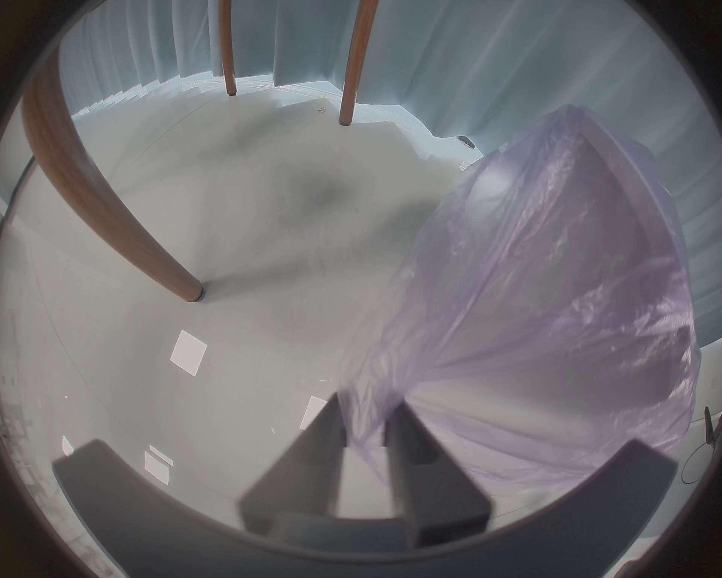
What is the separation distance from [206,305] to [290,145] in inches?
12.20

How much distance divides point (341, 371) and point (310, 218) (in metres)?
0.206

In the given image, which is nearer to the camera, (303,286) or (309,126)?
(303,286)

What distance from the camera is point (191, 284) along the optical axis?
17.3 centimetres

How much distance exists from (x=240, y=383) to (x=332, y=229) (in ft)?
0.741

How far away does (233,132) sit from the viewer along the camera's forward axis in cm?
28.4

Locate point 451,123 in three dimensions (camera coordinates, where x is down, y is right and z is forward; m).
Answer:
(-0.369, 0.201, 0.326)

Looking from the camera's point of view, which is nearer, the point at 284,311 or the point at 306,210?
the point at 284,311

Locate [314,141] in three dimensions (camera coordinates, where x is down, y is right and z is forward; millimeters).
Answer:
(-284, -88, 314)

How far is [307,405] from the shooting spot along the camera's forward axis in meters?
0.191

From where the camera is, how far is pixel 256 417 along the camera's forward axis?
172mm

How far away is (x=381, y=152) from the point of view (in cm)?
34.2

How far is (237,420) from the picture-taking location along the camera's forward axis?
16.5cm

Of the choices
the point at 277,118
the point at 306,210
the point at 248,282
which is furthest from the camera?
the point at 277,118

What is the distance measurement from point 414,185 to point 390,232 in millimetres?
130

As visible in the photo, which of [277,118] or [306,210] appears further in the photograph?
[277,118]

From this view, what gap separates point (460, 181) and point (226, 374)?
534 mm

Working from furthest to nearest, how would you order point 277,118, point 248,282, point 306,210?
point 277,118 > point 306,210 > point 248,282

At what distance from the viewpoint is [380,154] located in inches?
13.32

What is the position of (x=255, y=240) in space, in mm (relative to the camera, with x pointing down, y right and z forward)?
(-66, -140, 236)

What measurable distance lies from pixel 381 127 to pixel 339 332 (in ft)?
1.516

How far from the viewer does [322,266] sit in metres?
0.247

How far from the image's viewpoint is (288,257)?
0.787 feet
